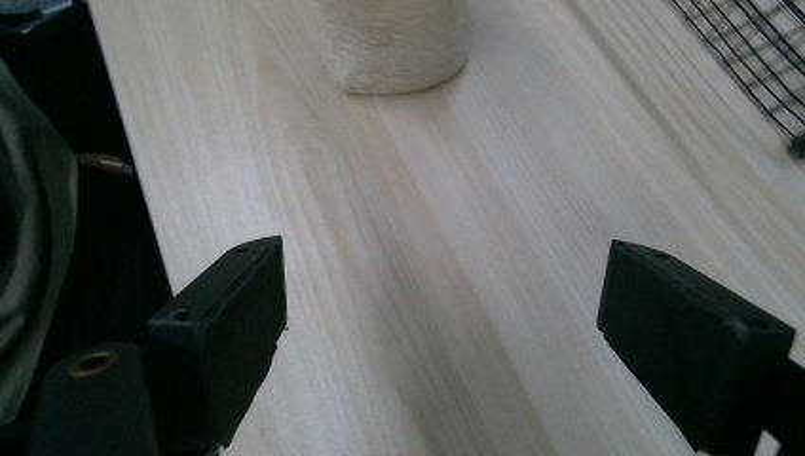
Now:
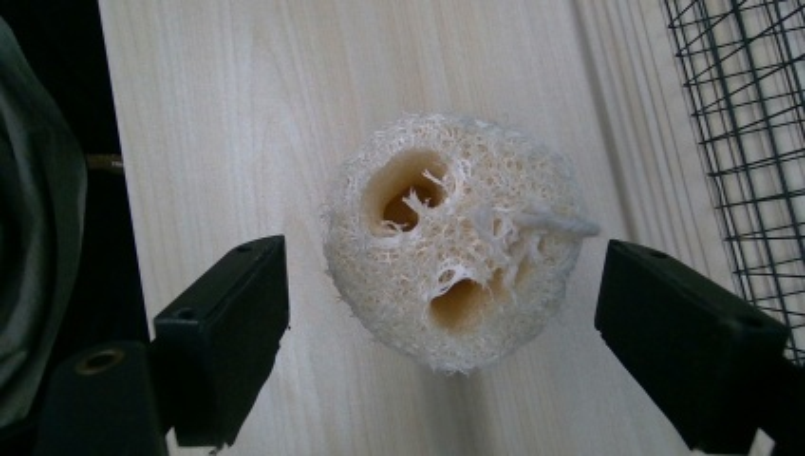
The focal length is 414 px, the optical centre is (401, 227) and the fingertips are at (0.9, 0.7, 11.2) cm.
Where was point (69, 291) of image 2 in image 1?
[66, 263]
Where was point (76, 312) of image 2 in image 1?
[75, 285]
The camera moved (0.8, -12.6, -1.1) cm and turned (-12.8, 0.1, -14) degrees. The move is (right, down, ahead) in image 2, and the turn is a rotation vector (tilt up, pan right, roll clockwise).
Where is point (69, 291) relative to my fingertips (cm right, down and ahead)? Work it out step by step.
In image 1: (66, 263)
Lens distortion: small
Without the rotation = (66, 263) rotated by (12.8, -0.1, 14) degrees = (68, 86)
Parallax in y = 86 − 291 = -205 px
Pixels from centre = 86 − 227 = -141 px
Depth = (focal length × move down − pixels from centre × move ahead) ÷ parallax = (414 × (-12.6) − (-141) × (-1.1)) ÷ (-205) = (-5216.4 − 155.1) ÷ (-205) = -5371.5 ÷ (-205) = 26.2 cm
Right of the camera ≈ -21.3 cm
Down from the camera ≈ 4.1 cm
From the fingertips = (right, down, depth) − fingertips = (-21.3, 4.1, 26.2) − (0.9, 0.7, 11.2) = (-22.2, 3.4, 15.0) cm
Would closing now pinch that exact spot? no
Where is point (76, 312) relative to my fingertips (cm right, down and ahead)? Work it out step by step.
In image 1: (75, 285)
Lens distortion: small
Without the rotation = (75, 285) rotated by (12.8, -0.1, 14) degrees = (76, 111)
Parallax in y = 111 − 312 = -201 px
Pixels from centre = 111 − 227 = -116 px
Depth = (focal length × move down − pixels from centre × move ahead) ÷ parallax = (414 × (-12.6) − (-116) × (-1.1)) ÷ (-201) = (-5216.4 − 127.6) ÷ (-201) = -5344 ÷ (-201) = 26.6 cm
Right of the camera ≈ -21.1 cm
Down from the camera ≈ 5.5 cm
From the fingertips = (right, down, depth) − fingertips = (-21.1, 5.5, 26.6) − (0.9, 0.7, 11.2) = (-22.0, 4.8, 15.4) cm
Would closing now pinch that exact spot? no
